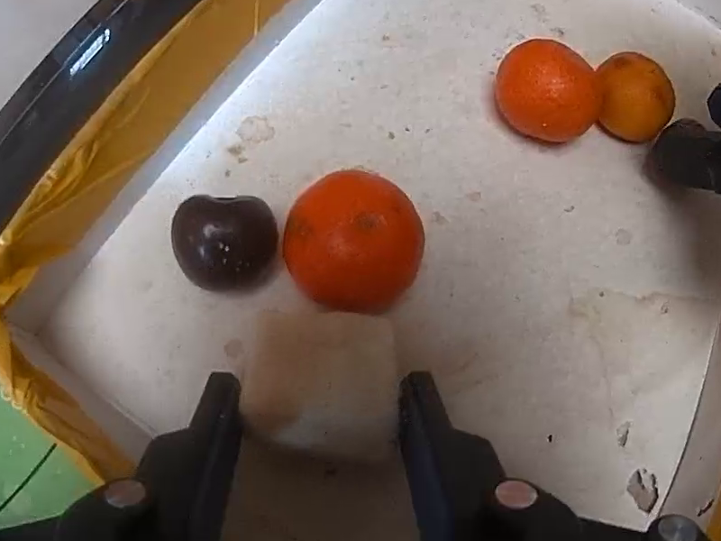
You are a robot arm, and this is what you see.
<question>Check whether the dark plum measures more than 3.8 cm from side to side. (Y/N)</question>
<answer>N.</answer>
<question>Please estimate how far the dark plum at pixel (x=224, y=242) lies from the pale tan block at pixel (x=322, y=387). Report lengths in centimeters.</question>
<answer>4.8 cm.</answer>
<question>For my depth test, please say which of the pale tan block and the dark plum is the farther object.</question>
<answer>The dark plum.</answer>
